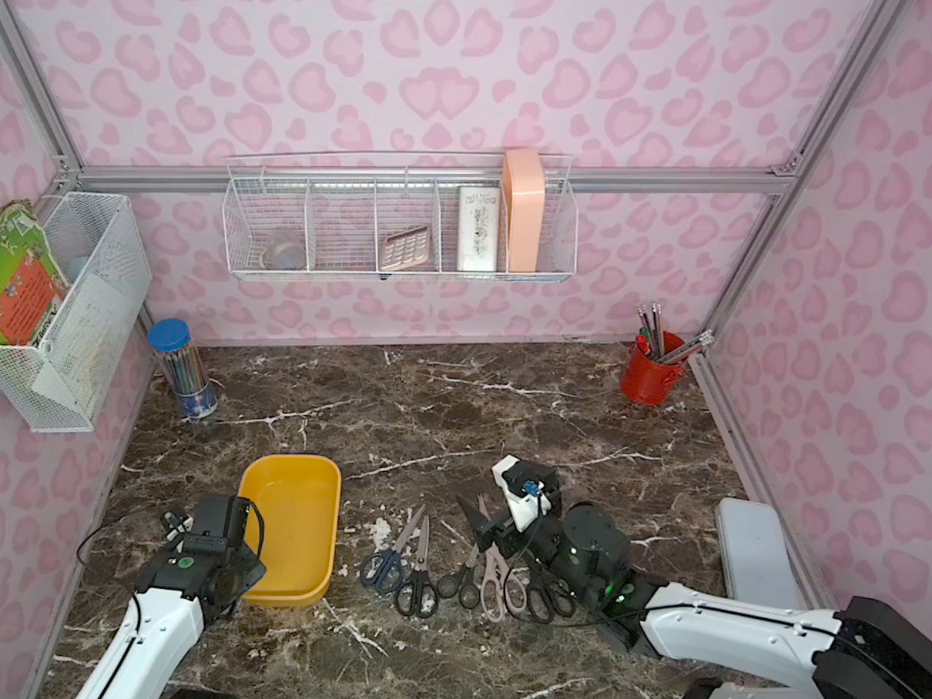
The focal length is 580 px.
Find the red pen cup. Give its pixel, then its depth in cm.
(646, 378), 110.7 cm
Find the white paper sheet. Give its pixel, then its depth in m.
(89, 337), 0.860 m
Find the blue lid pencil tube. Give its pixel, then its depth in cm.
(197, 396), 108.1 cm
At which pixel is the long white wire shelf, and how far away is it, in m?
(326, 217), 1.024 m
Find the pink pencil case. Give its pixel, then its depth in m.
(524, 168), 0.836 m
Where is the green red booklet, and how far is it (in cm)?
(7, 284), 73.0 cm
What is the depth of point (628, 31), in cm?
82.6
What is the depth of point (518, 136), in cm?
94.6
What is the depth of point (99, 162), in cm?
95.6
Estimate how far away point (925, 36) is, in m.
0.75
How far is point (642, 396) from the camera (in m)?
1.14
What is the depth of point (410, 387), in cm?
116.1
